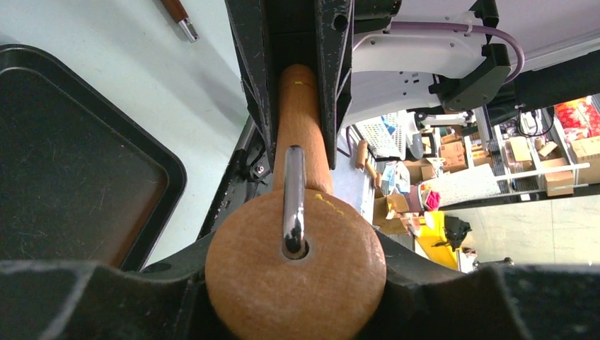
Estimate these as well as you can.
Q1. Which side edge of the frame is the black tray at pixel x=93, y=180 farthest from: left or right?
A1. right

Q2. When adding a border on one side to centre the black tray at pixel x=93, y=180, which side gets the border, right or left?
A2. left

Q3. After exchanging the positions of the brown handle at pixel x=298, y=132 and the wooden roller at pixel x=309, y=297, would the camera see the wooden roller at pixel x=309, y=297 as the more distant of the two?
A3. yes

